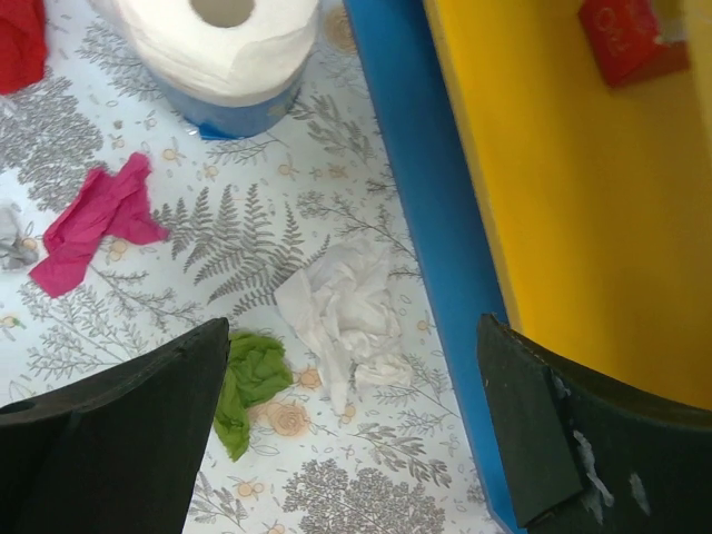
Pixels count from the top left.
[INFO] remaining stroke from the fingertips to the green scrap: 3.1 inches
